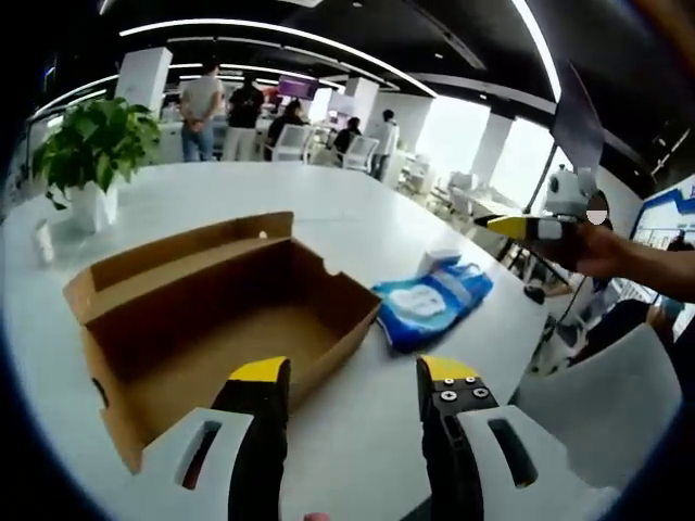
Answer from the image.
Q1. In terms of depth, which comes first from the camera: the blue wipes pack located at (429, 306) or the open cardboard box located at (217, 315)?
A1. The open cardboard box.

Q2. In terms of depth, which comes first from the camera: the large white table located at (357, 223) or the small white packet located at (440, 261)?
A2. The small white packet.

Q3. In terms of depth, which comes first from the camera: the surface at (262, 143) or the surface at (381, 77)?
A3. The surface at (262, 143).

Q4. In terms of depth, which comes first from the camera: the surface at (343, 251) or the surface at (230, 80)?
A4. The surface at (343, 251).

